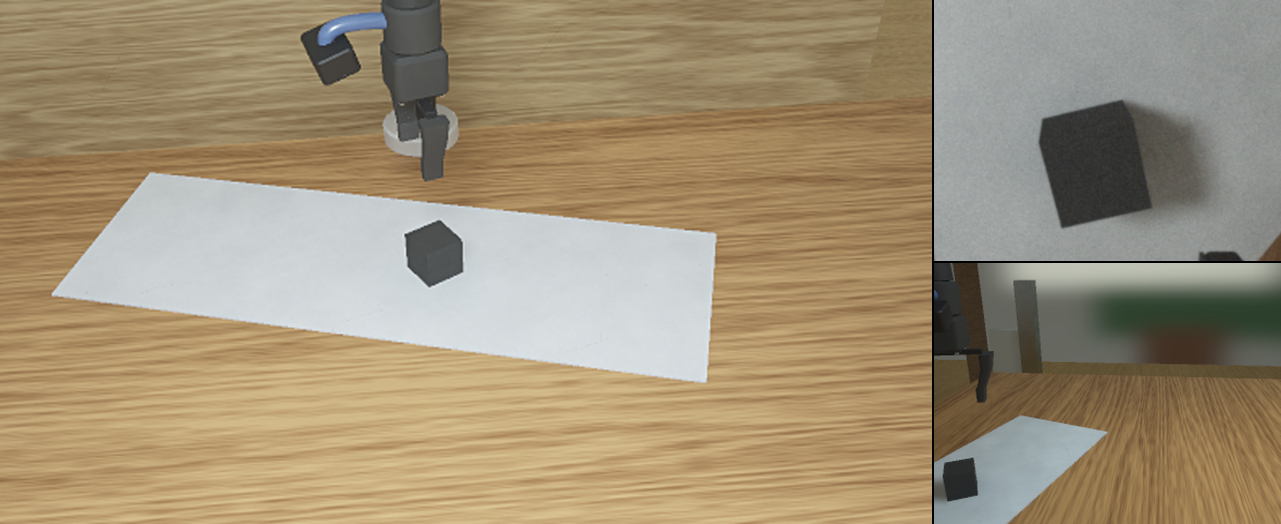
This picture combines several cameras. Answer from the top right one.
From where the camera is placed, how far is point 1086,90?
0.26 m

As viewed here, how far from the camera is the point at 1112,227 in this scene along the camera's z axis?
27.8 cm

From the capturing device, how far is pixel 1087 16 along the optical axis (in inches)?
9.72

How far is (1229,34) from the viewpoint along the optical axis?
0.26 m

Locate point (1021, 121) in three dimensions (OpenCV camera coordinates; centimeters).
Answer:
(-4.4, -0.4, 25.8)

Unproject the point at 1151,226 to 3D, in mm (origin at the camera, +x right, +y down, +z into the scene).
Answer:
(23, 51, 279)

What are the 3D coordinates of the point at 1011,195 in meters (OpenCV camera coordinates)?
(-0.051, 0.034, 0.268)

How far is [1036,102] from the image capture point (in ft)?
0.84

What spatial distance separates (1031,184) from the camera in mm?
267

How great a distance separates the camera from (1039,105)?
256mm

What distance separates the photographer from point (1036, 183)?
0.877 ft

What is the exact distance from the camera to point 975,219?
0.27 m
